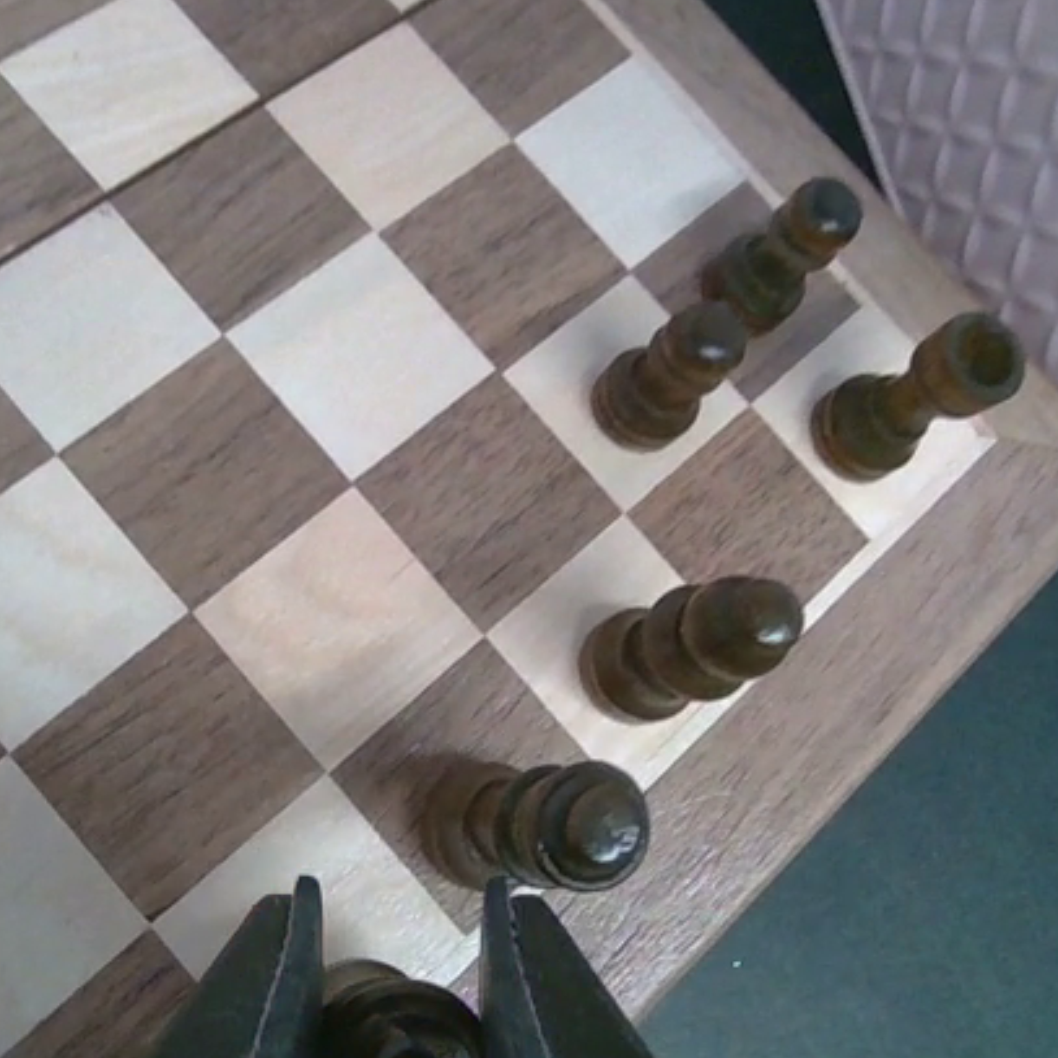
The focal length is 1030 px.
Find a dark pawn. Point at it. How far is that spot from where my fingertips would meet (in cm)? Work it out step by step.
Where the fingertips would meet: pixel (406, 952), depth: about 9.6 cm
Dark pawn: pixel (872, 422), depth: about 15.8 cm
Ahead = object depth - fingertip depth = 15.8 - 9.6 = 6.2 cm
Right of the fingertips: about 7.3 cm
Down from the fingertips: about -6.1 cm
Total distance = sqrt(ahead^2 + right^2 + down^2) = sqrt(6.2^2 + 7.3^2 + (-6.1)^2) = 11.4 cm
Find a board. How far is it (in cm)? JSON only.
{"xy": [92, 474], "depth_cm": 14.5}
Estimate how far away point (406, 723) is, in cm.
14.6
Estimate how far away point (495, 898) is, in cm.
8.8
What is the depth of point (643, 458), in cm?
16.2
